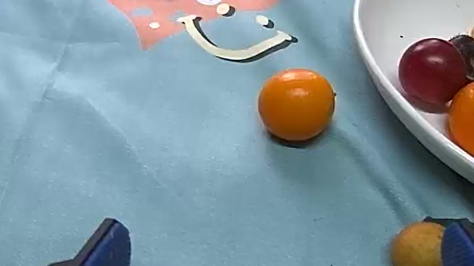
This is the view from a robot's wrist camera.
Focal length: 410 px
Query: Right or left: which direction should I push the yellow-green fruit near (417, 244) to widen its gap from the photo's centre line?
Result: Right
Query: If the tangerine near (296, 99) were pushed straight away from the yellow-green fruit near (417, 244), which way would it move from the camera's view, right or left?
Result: Left
